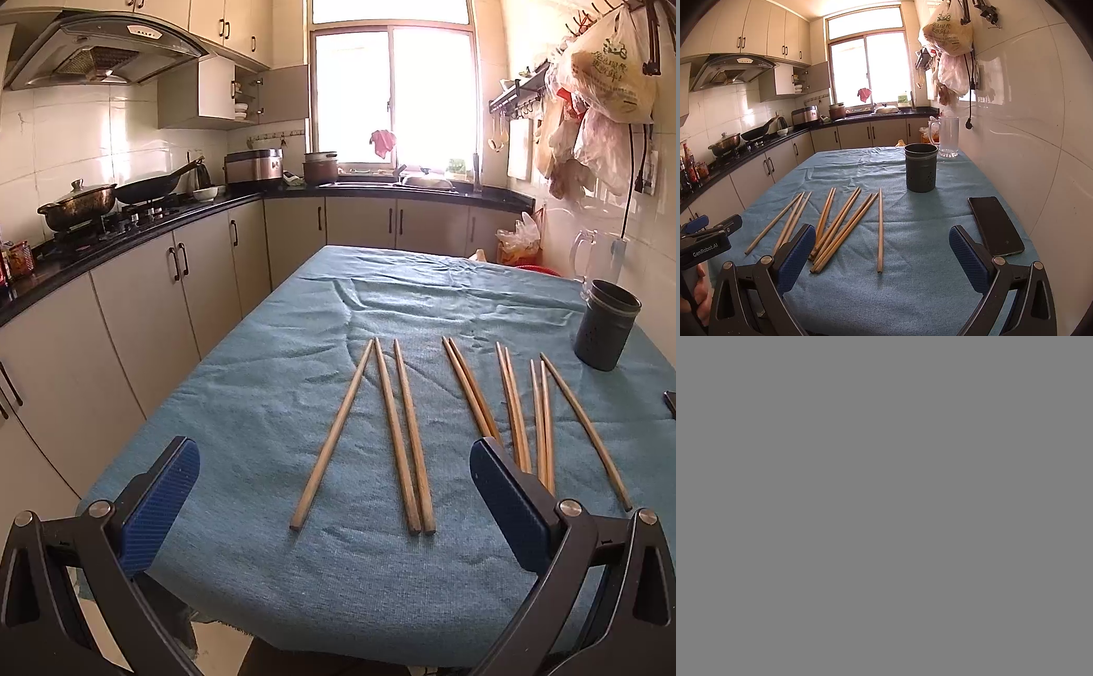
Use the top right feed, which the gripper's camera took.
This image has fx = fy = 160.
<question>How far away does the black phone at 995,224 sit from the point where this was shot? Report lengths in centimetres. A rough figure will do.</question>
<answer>23 centimetres</answer>
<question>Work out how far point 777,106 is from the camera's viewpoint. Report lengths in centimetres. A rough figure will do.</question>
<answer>171 centimetres</answer>
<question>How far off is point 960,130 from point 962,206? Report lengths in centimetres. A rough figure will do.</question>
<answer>78 centimetres</answer>
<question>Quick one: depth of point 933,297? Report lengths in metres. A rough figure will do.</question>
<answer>0.14 metres</answer>
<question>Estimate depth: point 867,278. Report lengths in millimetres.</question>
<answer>182 millimetres</answer>
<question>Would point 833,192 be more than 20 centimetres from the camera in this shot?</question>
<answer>yes</answer>
